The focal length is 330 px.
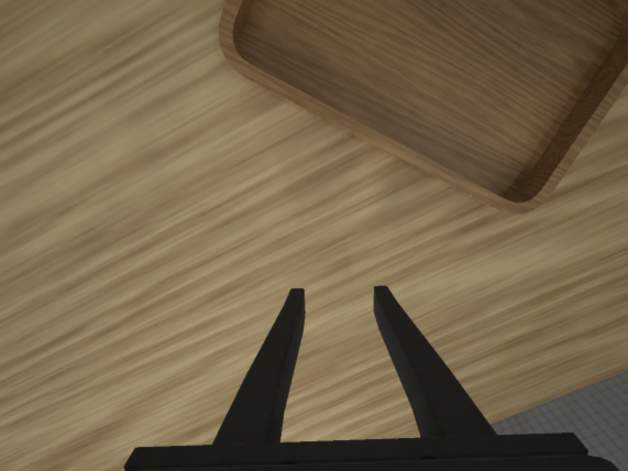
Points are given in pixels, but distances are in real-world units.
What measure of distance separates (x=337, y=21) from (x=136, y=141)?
0.133 metres

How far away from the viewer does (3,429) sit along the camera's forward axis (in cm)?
26.7

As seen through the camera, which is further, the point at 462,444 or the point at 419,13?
the point at 419,13

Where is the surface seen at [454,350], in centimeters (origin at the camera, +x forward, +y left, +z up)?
(23.9, -10.5, -8.5)

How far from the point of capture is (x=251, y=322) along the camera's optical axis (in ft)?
0.767

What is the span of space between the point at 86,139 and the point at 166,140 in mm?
46

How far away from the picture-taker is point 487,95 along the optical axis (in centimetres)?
18.0

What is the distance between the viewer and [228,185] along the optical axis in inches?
7.99

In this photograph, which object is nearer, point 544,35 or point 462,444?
point 462,444

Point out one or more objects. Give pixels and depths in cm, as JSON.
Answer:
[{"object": "tray", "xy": [450, 58], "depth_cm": 17.5}]

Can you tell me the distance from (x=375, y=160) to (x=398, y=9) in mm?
80

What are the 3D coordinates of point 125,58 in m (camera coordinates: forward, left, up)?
(0.181, 0.103, 0.097)

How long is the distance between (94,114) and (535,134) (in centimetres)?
25.8

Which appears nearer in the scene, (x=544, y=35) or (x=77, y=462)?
(x=544, y=35)

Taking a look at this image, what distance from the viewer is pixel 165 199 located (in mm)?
206

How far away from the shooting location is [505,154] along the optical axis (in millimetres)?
191

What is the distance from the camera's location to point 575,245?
0.212 meters

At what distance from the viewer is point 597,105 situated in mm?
165
